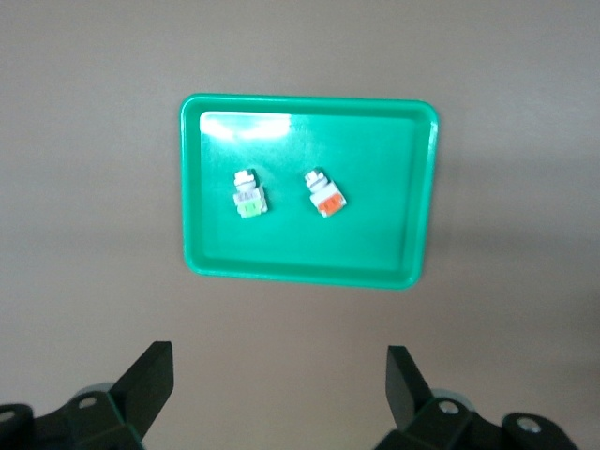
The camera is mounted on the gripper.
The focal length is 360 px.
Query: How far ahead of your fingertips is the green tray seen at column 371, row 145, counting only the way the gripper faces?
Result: 34.1 cm in the pointing direction.
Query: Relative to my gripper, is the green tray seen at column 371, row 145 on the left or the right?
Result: Right, that's it.
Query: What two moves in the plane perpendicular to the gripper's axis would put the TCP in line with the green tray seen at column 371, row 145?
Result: Move the gripper 10.3 cm right and 14.5 cm up.
